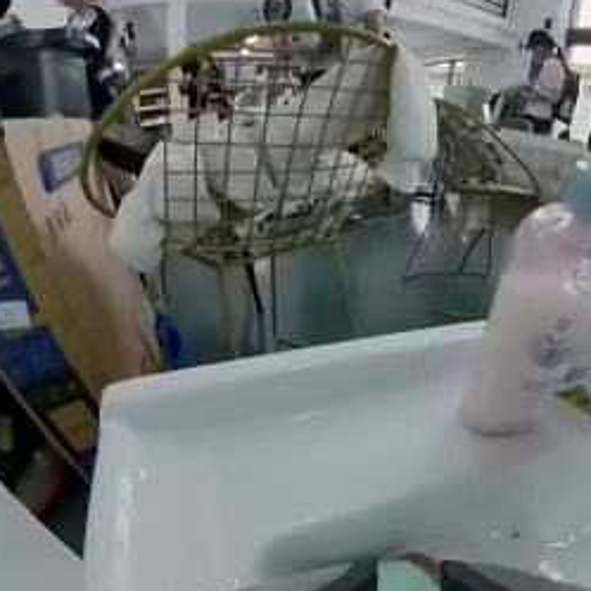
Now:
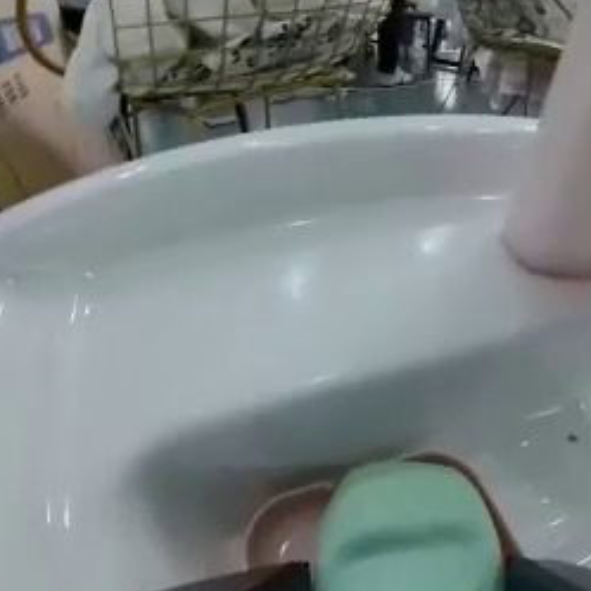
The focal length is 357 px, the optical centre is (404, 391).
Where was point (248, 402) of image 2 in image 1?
[315, 520]
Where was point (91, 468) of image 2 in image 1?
[220, 557]
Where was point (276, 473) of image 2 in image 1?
[325, 562]
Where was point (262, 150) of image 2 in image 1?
[310, 358]
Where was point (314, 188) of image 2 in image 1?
[343, 384]
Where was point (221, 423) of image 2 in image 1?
[300, 532]
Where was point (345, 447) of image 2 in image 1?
[369, 544]
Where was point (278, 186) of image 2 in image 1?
[321, 382]
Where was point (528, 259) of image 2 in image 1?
[475, 428]
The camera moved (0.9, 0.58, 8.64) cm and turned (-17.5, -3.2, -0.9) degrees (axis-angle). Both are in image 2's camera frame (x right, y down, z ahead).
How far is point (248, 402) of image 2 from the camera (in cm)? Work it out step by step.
Match in image 1: (315, 520)
Lens distortion: too large to triangulate
Depth ≈ 9.6 cm
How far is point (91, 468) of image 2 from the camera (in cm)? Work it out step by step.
Match in image 1: (220, 557)
Lens distortion: too large to triangulate
Depth ≈ 7.8 cm
